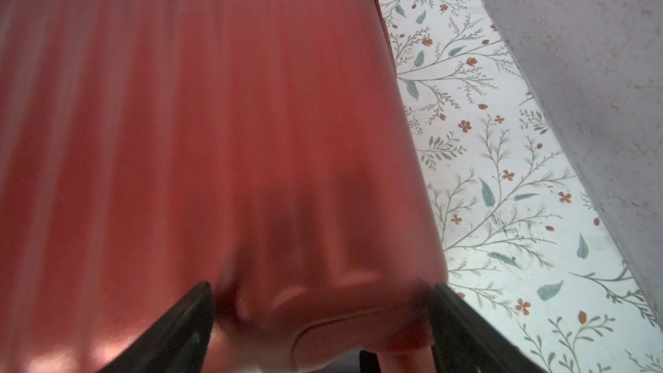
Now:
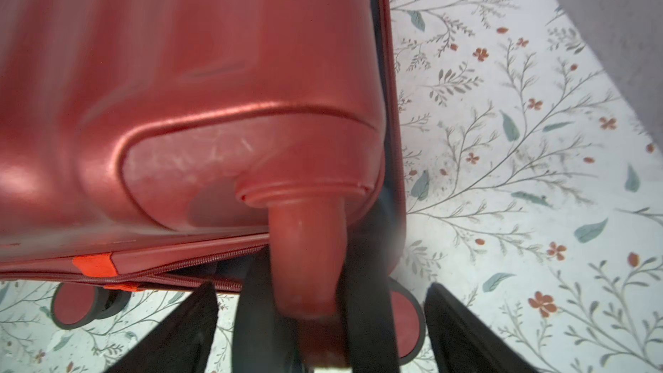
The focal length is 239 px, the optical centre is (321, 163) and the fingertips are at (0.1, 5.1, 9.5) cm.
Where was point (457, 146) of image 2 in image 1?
[444, 207]
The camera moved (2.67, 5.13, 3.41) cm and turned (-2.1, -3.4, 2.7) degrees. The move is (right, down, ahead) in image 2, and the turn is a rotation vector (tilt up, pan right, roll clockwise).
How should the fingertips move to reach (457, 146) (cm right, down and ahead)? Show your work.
In image 1: (444, 207)
Lens distortion: small, but non-square pixels can throw off triangulation
Estimated depth: about 26.5 cm
Right of the camera: about 15.1 cm
Down from the camera: about -1.7 cm
From the fingertips = (right, down, depth) - fingertips = (15.1, -1.7, 26.5) - (0.1, 5.1, 9.5) = (15.0, -6.8, 17.0) cm
Would the fingertips close on that exact spot? no
